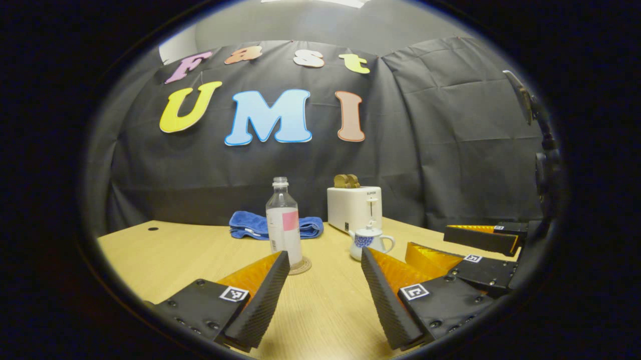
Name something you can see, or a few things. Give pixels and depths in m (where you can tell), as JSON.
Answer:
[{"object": "round coaster", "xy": [302, 267], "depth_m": 0.300}, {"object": "clear water bottle", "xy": [284, 222]}, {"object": "small white teapot", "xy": [371, 243], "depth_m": 0.310}]

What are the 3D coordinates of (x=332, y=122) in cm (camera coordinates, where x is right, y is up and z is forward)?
(5.5, 32.8, 70.1)

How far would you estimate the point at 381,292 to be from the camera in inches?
2.86

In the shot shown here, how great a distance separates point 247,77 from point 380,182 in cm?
96.0

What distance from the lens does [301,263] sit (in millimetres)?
302

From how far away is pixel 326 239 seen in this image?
1.585 ft

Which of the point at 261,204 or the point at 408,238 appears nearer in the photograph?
the point at 408,238

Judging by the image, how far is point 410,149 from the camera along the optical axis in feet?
2.55

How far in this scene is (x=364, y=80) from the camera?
2.445 ft

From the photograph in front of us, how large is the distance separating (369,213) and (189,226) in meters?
0.76

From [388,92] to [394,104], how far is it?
112mm

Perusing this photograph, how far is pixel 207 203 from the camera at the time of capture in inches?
22.19

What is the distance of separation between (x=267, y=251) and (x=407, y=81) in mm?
1251

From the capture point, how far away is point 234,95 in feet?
1.95

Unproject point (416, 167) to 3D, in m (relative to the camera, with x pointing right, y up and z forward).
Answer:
(0.522, 0.104, 0.762)

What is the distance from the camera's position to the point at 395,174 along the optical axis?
0.75 metres

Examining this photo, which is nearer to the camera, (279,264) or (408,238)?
(279,264)
